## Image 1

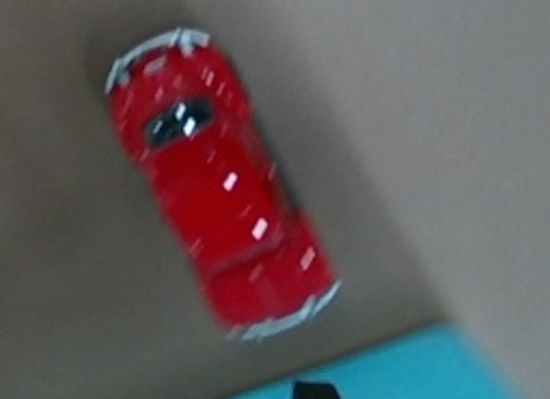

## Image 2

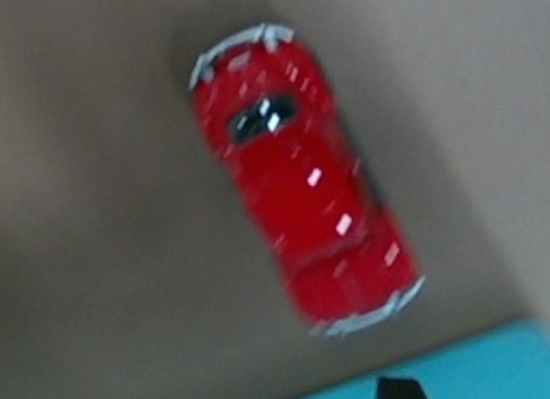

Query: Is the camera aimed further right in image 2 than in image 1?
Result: No
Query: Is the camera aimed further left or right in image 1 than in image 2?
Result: Right
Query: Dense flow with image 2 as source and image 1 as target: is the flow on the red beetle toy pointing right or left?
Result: Left
